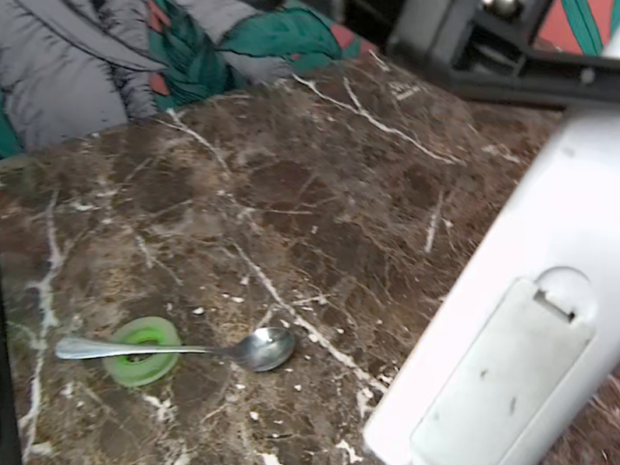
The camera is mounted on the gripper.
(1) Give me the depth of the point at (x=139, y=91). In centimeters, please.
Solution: 73.6 cm
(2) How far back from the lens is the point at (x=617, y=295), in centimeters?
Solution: 12.1 cm
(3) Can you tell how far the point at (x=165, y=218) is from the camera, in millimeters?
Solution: 544 mm
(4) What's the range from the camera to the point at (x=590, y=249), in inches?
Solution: 4.8 in
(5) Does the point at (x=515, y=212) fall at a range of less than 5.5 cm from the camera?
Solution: nope
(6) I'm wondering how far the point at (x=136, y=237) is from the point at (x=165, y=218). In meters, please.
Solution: 0.031 m
